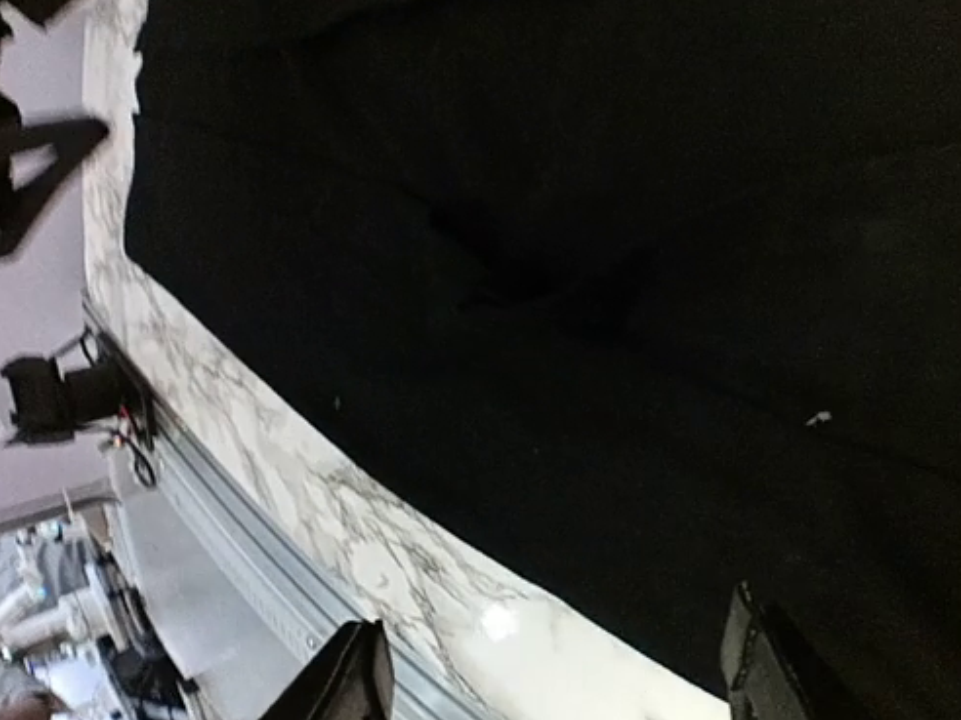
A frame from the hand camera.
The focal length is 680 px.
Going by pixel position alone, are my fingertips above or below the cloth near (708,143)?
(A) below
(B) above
A
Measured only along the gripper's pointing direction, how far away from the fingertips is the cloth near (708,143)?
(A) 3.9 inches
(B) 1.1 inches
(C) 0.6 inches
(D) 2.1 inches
A
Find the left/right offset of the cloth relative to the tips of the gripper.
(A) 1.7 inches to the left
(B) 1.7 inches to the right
B
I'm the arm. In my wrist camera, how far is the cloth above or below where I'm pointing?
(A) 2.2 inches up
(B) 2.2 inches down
A
